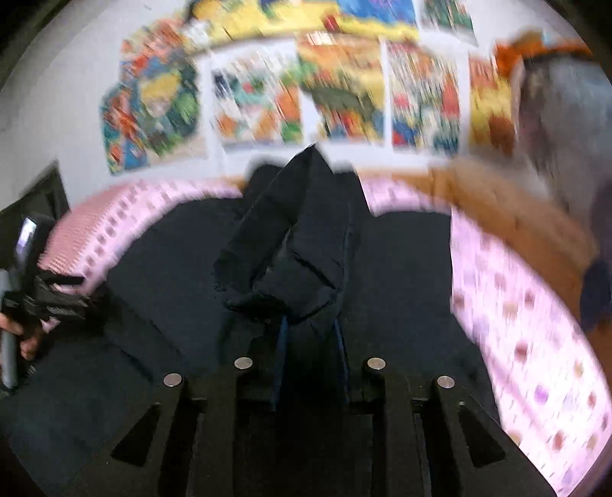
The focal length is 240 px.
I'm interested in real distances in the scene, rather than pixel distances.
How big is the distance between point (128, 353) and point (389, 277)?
0.934 ft

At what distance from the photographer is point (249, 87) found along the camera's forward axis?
0.56m

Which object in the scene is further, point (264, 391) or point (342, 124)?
point (342, 124)

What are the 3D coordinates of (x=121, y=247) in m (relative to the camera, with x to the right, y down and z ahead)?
(-0.335, -0.022, 0.329)

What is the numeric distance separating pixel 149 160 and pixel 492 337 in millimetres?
1014

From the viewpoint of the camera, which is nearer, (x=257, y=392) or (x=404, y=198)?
(x=257, y=392)

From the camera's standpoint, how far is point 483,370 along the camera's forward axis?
0.14m

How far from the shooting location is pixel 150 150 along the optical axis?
0.65 metres

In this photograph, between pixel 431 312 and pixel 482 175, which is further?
pixel 482 175

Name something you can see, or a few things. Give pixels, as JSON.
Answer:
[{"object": "black jacket", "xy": [302, 237]}]

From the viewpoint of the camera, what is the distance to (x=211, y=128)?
62.6cm

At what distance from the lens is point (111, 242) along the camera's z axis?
0.33 metres

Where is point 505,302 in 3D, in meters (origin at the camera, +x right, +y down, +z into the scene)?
(0.227, 0.049, 0.197)

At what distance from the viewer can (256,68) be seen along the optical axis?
0.52 meters

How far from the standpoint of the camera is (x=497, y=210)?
40.9 centimetres

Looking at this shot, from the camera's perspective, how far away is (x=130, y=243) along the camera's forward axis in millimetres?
319

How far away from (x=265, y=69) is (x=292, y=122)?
19.7cm

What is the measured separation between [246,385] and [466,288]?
270 millimetres
